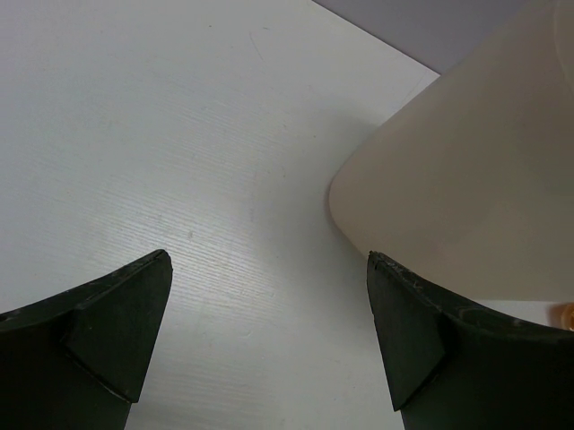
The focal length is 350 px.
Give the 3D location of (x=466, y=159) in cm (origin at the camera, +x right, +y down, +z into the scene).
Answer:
(12.0, -3.8, 22.5)

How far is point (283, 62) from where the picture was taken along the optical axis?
1.372 feet

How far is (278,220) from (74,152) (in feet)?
0.648

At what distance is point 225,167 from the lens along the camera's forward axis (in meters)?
0.357

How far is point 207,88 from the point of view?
37.2cm

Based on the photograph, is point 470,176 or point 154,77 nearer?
point 470,176

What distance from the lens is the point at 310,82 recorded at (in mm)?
426

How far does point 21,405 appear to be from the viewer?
0.068 metres

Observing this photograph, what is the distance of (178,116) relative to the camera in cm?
35.2

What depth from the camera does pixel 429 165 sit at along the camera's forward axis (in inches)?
9.81

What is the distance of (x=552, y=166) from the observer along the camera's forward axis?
0.192m

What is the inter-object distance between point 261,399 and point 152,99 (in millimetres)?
303

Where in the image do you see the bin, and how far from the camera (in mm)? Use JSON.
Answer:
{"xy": [466, 197], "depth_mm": 242}

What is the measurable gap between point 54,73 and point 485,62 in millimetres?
346

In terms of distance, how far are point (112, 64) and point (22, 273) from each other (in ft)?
0.681

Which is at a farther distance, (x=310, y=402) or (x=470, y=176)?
(x=310, y=402)

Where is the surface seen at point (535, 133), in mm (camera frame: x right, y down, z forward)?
(136, -46, 186)
